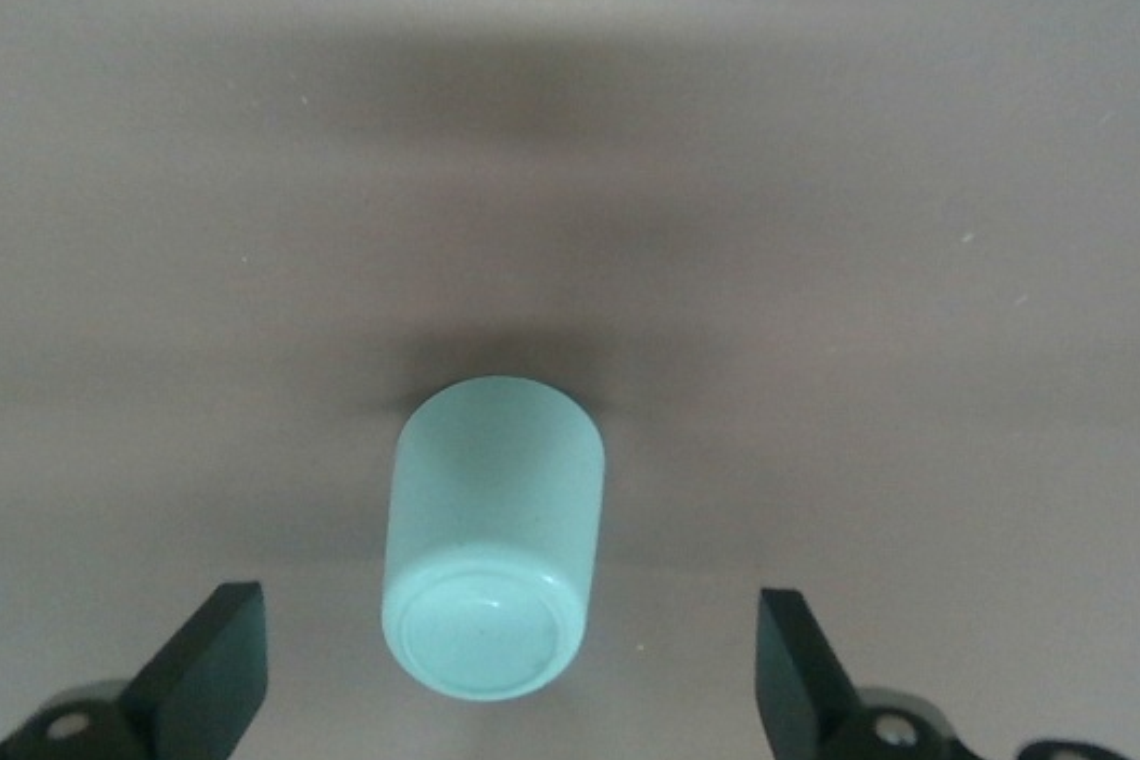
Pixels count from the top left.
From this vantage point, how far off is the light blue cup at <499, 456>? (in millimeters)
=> Depth: 257 millimeters.
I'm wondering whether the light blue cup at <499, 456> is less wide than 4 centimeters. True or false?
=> false
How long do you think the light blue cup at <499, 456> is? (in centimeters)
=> Somewhere around 10.1 centimeters.
